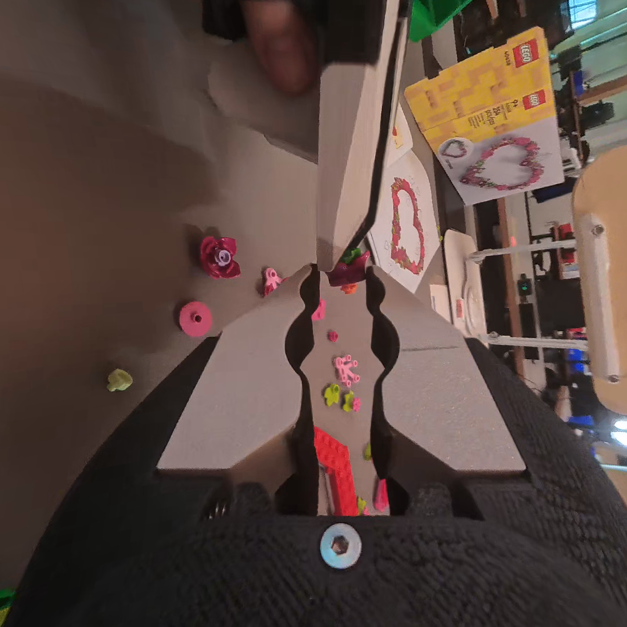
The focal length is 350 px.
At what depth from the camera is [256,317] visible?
106mm

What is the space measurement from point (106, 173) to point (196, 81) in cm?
7.3

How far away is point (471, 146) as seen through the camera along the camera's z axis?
0.428 meters

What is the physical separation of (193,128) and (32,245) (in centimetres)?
9.2

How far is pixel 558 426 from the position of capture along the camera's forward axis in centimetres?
6.8

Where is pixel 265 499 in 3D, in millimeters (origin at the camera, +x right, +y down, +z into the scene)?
(-8, 31, 61)

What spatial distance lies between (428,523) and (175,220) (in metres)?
0.157

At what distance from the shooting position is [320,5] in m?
0.095

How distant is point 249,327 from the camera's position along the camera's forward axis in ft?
0.334

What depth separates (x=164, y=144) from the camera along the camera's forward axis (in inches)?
6.45

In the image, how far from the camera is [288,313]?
0.106m

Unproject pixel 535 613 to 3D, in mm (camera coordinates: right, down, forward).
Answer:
(28, 37, 43)

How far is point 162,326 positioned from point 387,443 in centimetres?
11.9

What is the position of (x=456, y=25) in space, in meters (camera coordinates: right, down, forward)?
(1.555, -3.101, 3.552)

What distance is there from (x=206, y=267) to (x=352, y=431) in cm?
16.1

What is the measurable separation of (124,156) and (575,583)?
184 millimetres

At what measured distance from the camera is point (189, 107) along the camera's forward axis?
6.90 inches

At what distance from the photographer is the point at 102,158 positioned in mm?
144
